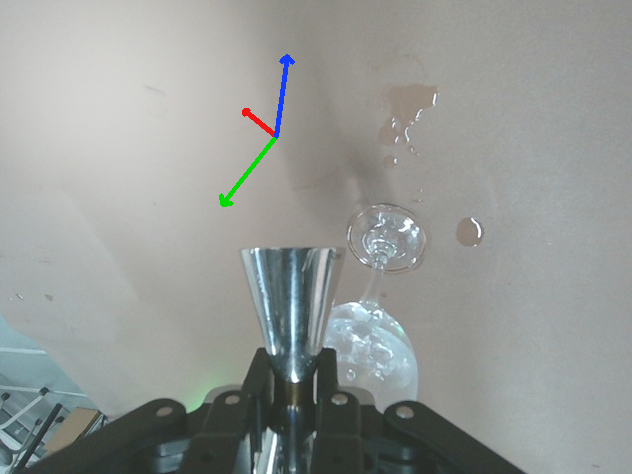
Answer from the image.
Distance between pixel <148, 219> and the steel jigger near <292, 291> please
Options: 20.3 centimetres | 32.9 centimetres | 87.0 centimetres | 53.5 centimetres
32.9 centimetres

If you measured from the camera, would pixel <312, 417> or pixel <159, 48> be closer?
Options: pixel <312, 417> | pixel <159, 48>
pixel <312, 417>

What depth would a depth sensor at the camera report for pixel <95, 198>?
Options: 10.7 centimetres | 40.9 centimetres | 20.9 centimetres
40.9 centimetres

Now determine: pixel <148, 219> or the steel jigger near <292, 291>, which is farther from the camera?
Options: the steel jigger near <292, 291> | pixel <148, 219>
pixel <148, 219>

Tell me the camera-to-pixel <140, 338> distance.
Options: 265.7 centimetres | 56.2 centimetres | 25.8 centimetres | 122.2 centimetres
56.2 centimetres

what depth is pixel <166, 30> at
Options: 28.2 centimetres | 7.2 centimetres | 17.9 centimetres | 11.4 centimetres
28.2 centimetres

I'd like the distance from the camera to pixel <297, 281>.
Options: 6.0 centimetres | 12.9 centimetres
12.9 centimetres

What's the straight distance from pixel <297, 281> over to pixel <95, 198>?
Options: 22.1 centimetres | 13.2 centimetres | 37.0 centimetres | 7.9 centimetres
37.0 centimetres

